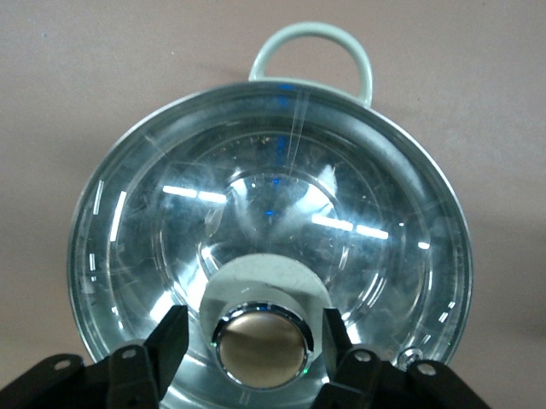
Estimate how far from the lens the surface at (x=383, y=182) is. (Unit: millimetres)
195 millimetres
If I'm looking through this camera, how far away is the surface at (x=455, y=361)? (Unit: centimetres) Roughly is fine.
35 centimetres
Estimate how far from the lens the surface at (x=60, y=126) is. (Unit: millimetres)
313 millimetres
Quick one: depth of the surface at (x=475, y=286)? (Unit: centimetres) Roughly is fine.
33 centimetres
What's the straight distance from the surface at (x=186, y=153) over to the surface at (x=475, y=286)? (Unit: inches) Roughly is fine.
12 inches
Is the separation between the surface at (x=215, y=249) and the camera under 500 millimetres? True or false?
True
